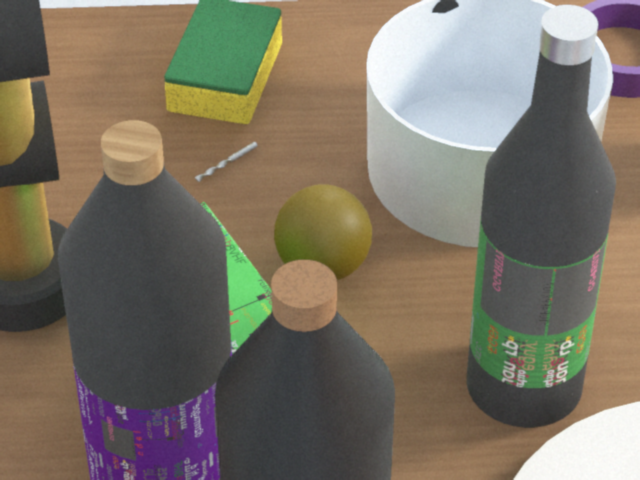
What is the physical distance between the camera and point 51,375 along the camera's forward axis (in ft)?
3.95

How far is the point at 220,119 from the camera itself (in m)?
1.38

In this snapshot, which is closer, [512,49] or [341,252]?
[341,252]

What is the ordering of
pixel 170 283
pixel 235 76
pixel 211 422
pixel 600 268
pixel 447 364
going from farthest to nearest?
pixel 235 76 > pixel 447 364 > pixel 600 268 > pixel 211 422 > pixel 170 283

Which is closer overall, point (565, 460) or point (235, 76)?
point (565, 460)

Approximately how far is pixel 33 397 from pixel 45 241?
0.337 feet

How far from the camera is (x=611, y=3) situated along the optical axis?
1.44 m

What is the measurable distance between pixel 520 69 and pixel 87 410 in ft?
1.65

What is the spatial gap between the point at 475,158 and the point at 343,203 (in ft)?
0.30

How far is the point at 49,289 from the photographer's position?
1.21 m

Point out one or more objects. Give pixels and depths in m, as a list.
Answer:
- pot [454,98]: 1.389 m
- bottle [146,316]: 0.933 m

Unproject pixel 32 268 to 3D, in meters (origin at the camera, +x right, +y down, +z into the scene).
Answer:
(-0.190, 0.019, 1.213)

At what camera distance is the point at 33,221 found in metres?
1.19

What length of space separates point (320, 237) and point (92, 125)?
0.810ft

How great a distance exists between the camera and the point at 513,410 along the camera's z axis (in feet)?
3.82

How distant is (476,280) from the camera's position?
1126mm

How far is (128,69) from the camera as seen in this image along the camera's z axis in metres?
1.42

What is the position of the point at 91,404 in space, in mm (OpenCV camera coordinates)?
(-125, 90, 1006)
